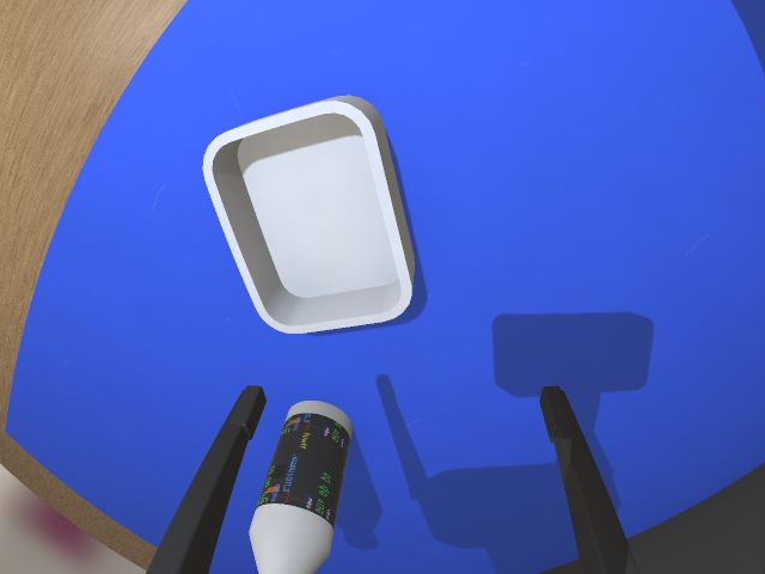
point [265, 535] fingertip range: 0.189 m
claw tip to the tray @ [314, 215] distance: 0.158 m
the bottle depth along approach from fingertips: 0.058 m
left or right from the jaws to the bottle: Left
